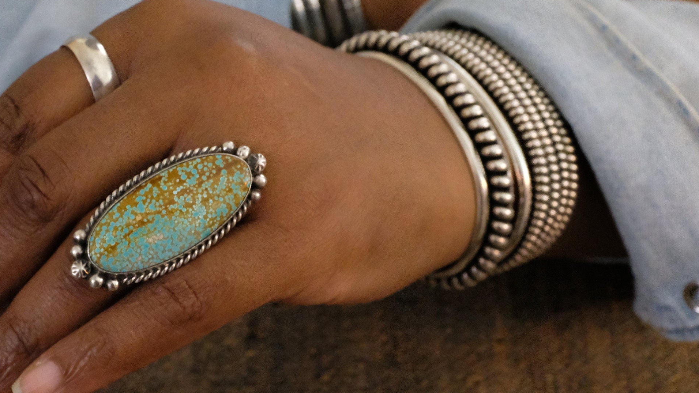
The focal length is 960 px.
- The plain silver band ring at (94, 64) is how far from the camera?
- 0.258 m
